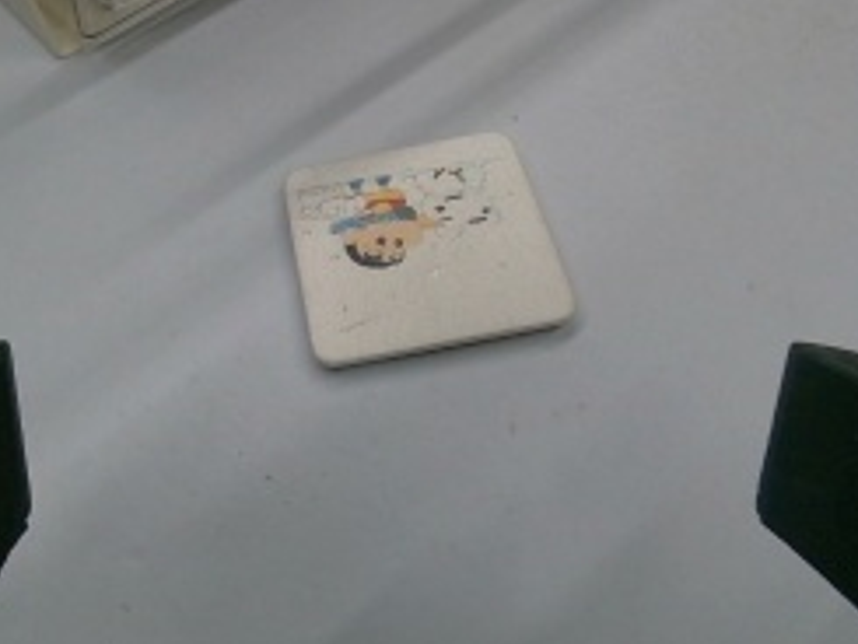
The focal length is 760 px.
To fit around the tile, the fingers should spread 5.8 centimetres.
